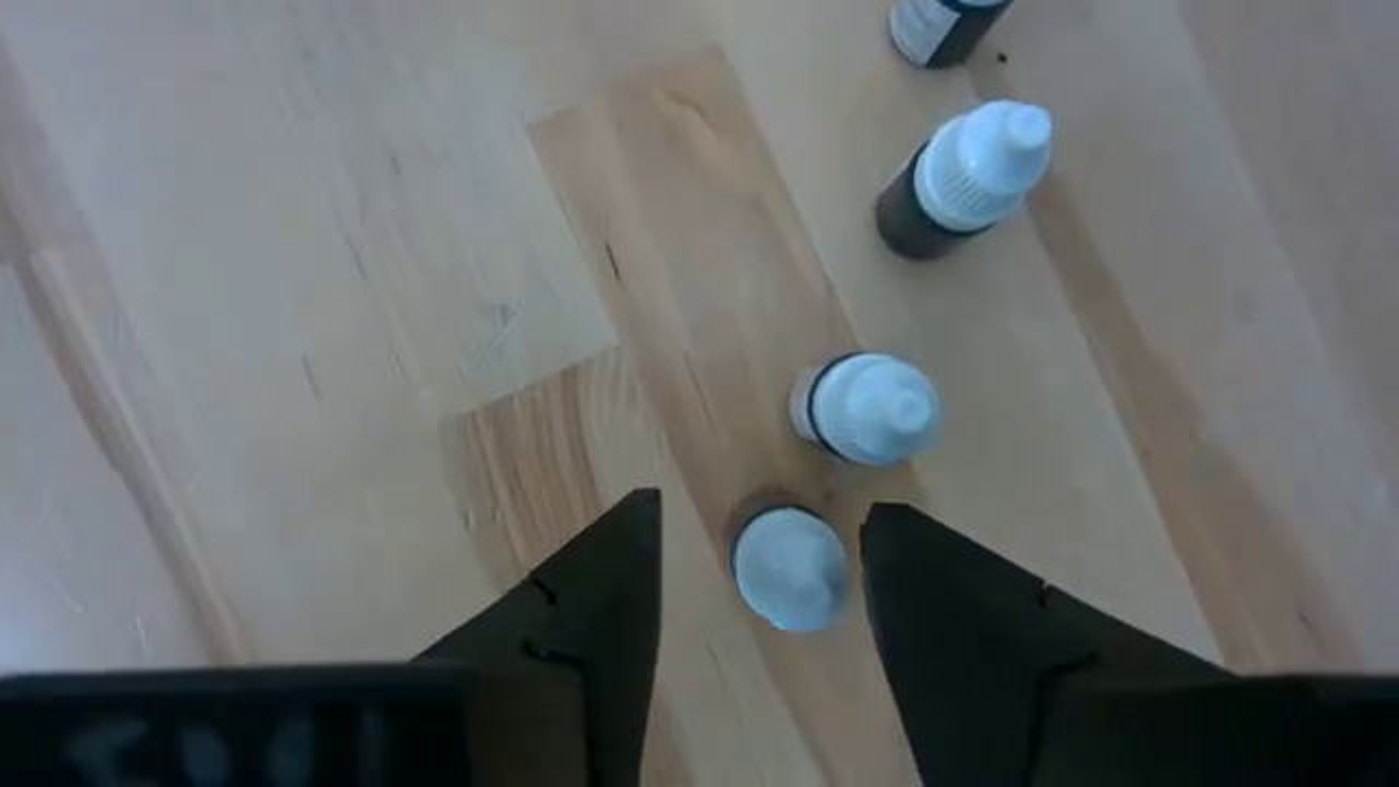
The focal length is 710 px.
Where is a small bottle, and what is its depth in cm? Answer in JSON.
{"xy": [969, 175], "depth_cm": 10.6}
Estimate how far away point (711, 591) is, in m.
0.142
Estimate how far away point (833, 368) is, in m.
0.116
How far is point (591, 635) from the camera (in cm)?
6.3
